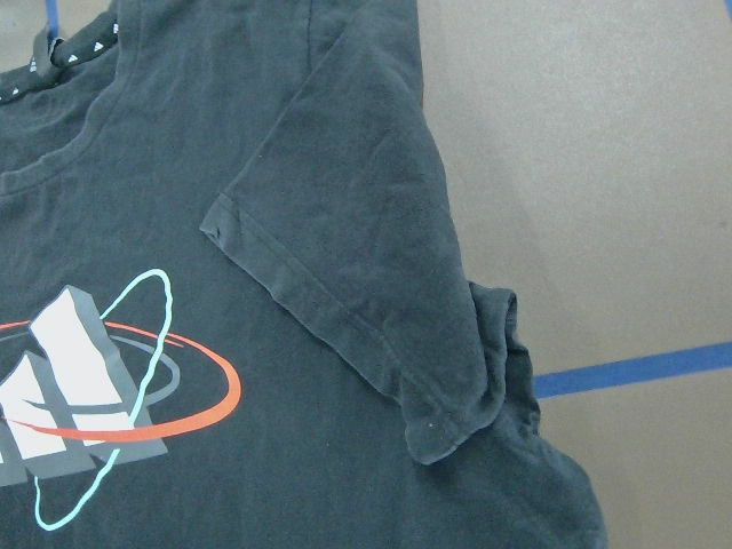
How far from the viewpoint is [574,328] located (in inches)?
9.14

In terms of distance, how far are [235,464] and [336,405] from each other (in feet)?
0.211

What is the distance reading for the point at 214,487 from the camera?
0.898 ft

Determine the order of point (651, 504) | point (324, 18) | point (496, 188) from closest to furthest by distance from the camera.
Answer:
point (651, 504), point (496, 188), point (324, 18)

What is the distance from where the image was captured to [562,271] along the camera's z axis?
238 mm

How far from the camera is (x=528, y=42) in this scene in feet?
0.859

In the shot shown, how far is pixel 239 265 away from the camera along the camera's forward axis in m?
0.291

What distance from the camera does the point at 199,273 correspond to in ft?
0.986

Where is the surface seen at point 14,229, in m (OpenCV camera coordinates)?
(-0.237, -0.029, 0.355)

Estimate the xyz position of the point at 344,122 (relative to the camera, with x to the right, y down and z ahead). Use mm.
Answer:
(-12, -77, 272)

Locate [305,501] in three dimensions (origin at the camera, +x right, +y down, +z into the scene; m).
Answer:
(-0.030, 0.110, 0.255)

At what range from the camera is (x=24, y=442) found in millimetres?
324

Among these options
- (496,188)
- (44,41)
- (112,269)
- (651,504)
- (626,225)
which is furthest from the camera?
(44,41)

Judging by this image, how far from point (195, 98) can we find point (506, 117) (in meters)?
0.187

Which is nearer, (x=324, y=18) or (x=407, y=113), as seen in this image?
(x=407, y=113)

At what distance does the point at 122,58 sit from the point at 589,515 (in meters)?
0.370

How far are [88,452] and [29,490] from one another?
5.1 cm

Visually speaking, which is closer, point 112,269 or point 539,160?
point 539,160

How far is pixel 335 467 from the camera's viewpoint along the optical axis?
25.3cm

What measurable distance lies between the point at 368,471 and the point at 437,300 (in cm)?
8.9

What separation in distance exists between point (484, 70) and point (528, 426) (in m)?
0.173

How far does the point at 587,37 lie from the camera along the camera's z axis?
253mm

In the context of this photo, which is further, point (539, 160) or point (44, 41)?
point (44, 41)
